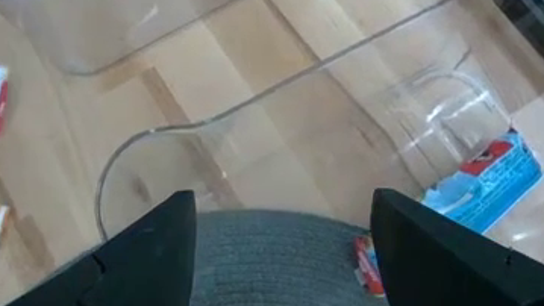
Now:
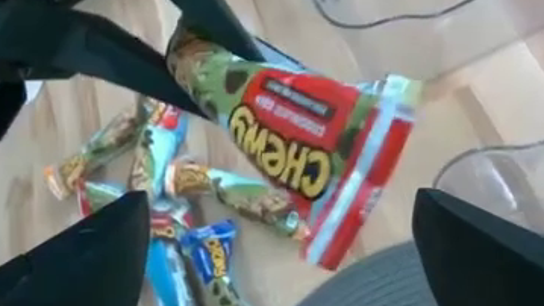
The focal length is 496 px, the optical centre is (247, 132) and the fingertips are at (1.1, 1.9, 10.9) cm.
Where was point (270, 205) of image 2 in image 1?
out of view
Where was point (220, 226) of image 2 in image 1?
out of view
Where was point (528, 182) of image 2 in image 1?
[213, 159]
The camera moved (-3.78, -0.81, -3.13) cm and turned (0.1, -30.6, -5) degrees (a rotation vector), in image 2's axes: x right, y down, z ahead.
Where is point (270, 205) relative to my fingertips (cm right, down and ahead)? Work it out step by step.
Same point in image 1: out of view, so can't triangulate
Depth ≈ 35.2 cm
Right of the camera = (x - centre x) * depth / focal length = (270 - 247) * 35.2 / 496 = 1.6 cm
Down from the camera = (y - centre y) * depth / focal length = (205 - 132) * 35.2 / 496 = 5.2 cm
From the fingertips = (right, down, depth) - fingertips = (1.6, 5.2, 35.2) - (1.1, 1.9, 10.9) = (0.5, 3.3, 24.3) cm
Between the fingers? no
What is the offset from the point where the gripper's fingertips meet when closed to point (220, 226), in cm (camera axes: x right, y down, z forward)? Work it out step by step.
Same point in image 1: out of view, so can't triangulate
Depth ≈ 37.0 cm
Right of the camera = (x - centre x) * depth / focal length = (220 - 247) * 37.0 / 496 = -2.0 cm
Down from the camera = (y - centre y) * depth / focal length = (226 - 132) * 37.0 / 496 = 7.0 cm
From the fingertips = (right, down, depth) - fingertips = (-2.0, 7.0, 37.0) - (1.1, 1.9, 10.9) = (-3.1, 5.1, 26.1) cm
Between the fingers? no
